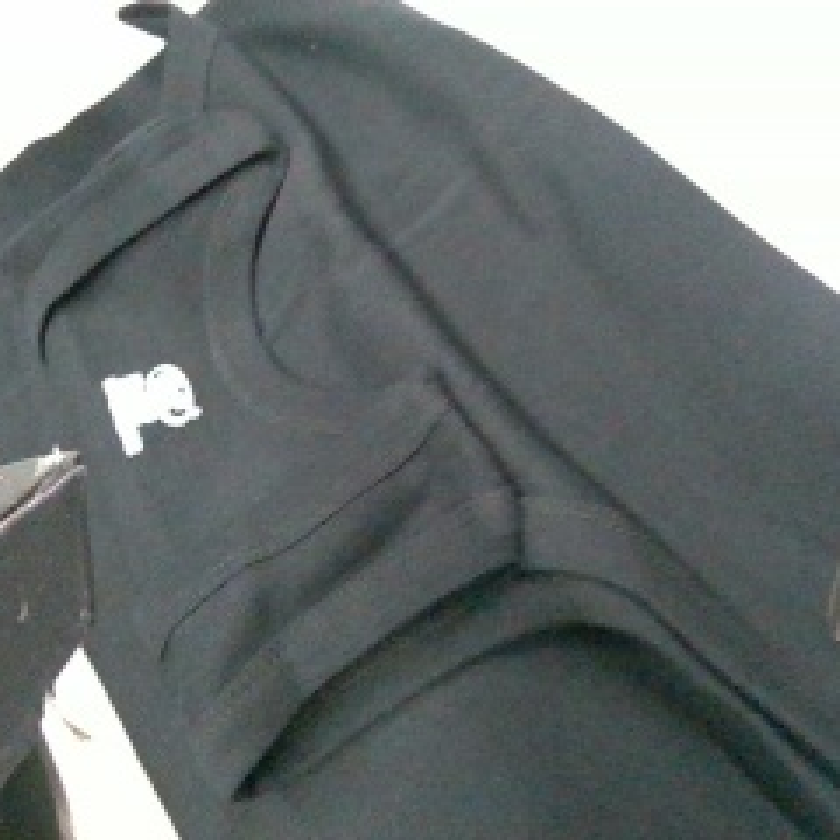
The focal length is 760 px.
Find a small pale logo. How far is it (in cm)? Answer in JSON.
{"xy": [152, 397], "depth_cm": 22.9}
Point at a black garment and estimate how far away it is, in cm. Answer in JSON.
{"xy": [463, 551], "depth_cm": 17.8}
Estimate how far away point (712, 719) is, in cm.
16.1
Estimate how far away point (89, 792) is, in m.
0.220
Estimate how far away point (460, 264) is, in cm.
23.1
